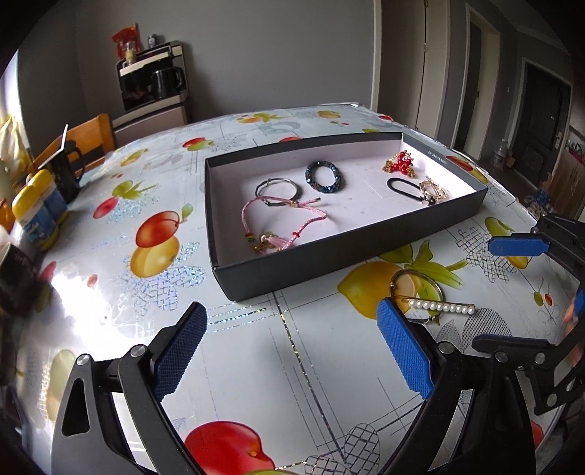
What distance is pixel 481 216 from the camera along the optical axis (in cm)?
21.1

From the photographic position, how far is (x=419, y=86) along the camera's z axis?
1624mm

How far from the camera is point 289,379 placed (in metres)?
0.114

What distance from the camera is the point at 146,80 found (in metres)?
0.797

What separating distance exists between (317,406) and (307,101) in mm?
1572

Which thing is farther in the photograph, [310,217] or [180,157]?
[180,157]

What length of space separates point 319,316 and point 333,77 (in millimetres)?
1596

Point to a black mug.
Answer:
(68,172)

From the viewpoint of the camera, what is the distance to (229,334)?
13.5 cm

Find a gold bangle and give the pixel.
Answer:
(417, 289)

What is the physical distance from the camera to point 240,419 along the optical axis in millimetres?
95

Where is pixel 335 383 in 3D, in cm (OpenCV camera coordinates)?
(2.5, 8.3, 11.1)

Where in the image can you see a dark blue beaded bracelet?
(324, 176)

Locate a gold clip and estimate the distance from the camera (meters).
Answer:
[435, 190], 0.237 meters

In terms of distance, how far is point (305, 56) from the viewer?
41.79 inches

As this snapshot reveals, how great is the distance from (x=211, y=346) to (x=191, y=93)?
1.411m

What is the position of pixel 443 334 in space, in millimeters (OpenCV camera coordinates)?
(106, 66, 123)

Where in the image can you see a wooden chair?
(88, 139)

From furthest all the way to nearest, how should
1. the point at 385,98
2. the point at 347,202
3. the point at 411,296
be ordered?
the point at 385,98
the point at 347,202
the point at 411,296

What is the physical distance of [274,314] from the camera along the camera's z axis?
0.479 ft

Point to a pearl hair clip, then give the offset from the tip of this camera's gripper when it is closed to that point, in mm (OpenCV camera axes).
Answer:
(442, 307), offset (108, 13, 1)

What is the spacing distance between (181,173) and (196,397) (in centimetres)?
30.3

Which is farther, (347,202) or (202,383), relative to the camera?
(347,202)
